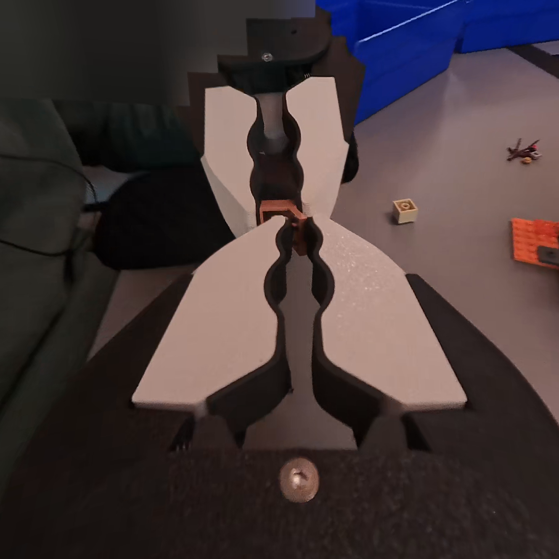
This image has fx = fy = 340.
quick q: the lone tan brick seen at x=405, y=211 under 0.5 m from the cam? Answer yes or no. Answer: yes
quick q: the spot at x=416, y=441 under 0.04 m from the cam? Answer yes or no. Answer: no
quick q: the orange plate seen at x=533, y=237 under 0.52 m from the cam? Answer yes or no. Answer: yes
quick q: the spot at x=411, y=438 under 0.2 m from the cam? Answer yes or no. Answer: yes
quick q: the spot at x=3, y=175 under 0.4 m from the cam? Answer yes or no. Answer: yes
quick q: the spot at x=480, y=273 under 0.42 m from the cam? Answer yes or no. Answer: yes
